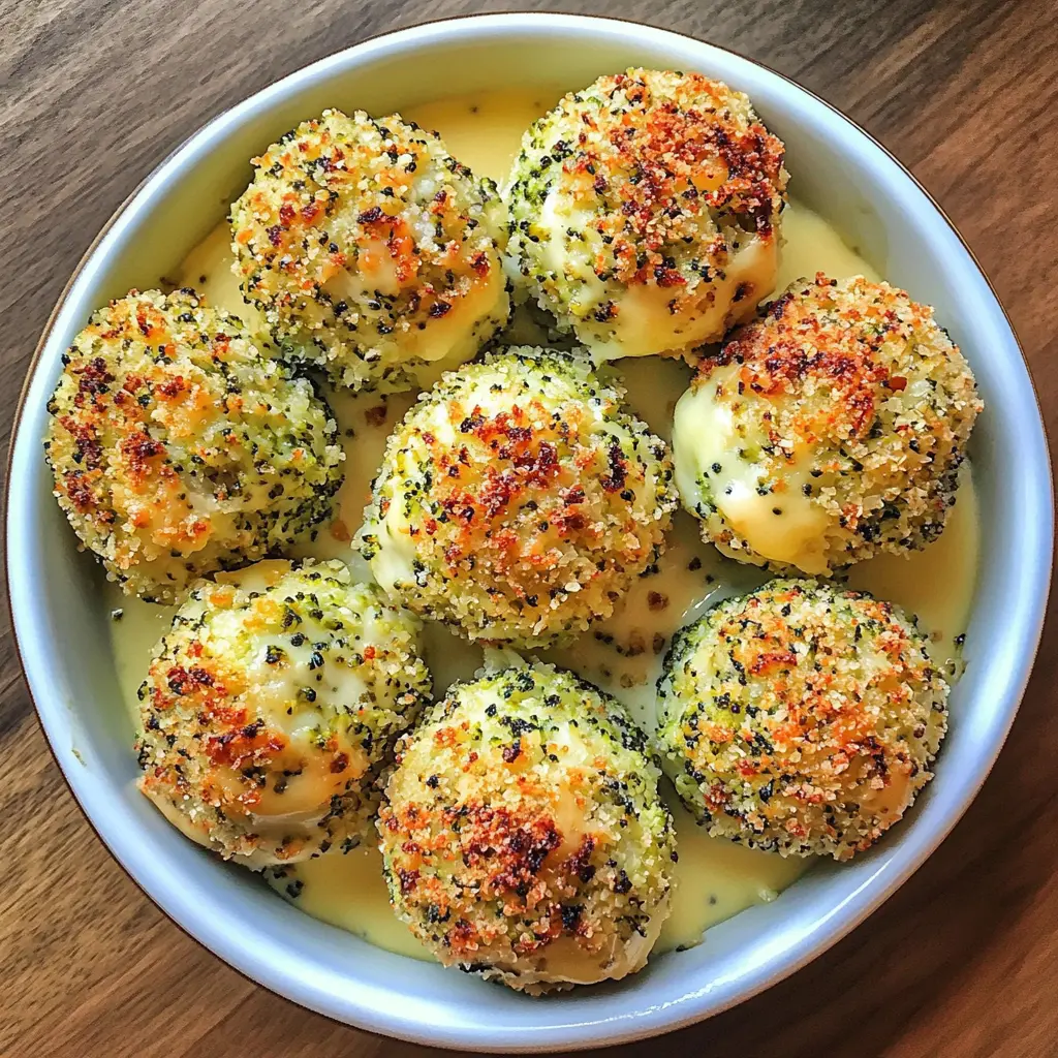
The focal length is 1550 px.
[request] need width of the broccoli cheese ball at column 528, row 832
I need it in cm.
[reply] It's about 5.1 centimetres across.
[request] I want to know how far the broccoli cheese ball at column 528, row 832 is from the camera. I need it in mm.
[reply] Around 276 millimetres.
